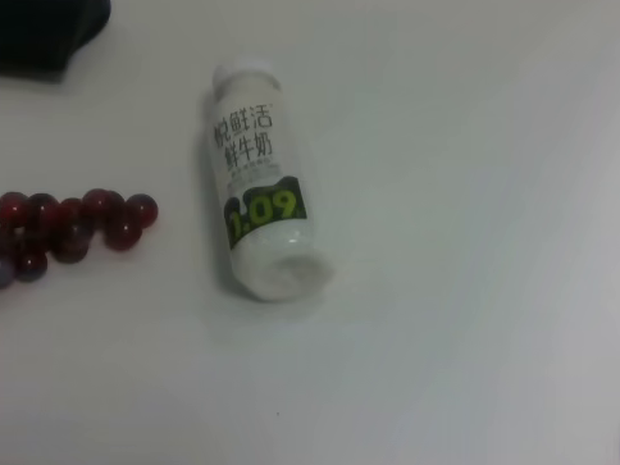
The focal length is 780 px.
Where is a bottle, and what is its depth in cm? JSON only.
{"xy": [279, 265], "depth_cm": 38.3}
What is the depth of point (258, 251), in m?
0.377
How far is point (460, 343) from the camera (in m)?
0.400
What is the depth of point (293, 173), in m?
0.399
